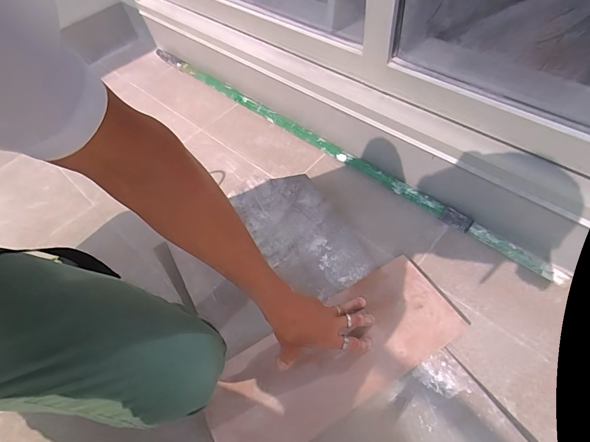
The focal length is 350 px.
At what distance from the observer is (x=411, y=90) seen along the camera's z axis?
1.998 feet

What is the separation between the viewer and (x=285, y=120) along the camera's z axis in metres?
0.82

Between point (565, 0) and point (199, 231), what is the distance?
0.51 metres

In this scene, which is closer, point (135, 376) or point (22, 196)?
point (135, 376)

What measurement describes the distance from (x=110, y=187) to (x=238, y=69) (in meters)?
0.66

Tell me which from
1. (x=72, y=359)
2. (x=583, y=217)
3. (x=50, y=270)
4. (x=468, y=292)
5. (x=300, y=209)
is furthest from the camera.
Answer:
(x=300, y=209)

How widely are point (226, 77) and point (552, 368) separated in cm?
90.2

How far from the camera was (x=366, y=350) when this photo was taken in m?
0.52

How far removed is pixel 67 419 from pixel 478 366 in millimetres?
611

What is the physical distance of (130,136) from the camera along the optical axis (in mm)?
256

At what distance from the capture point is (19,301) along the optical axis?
0.33m

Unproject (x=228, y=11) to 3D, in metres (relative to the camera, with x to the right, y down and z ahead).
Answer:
(-0.153, -0.483, 0.804)

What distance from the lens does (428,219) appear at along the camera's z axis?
655 mm

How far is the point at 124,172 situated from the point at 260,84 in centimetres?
62.2

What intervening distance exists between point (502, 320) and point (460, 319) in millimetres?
73

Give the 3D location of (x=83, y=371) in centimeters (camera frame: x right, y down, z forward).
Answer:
(-19.9, 14.1, 32.8)

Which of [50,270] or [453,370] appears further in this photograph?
[453,370]

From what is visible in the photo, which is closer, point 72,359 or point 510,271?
point 72,359

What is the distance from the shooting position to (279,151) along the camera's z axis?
0.81 m

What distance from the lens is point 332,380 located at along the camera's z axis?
50.2 cm

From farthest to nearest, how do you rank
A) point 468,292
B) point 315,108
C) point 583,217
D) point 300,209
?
point 315,108 → point 300,209 → point 468,292 → point 583,217

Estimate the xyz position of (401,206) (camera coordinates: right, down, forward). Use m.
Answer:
(0.206, -0.029, 0.674)

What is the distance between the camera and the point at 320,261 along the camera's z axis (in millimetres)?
630
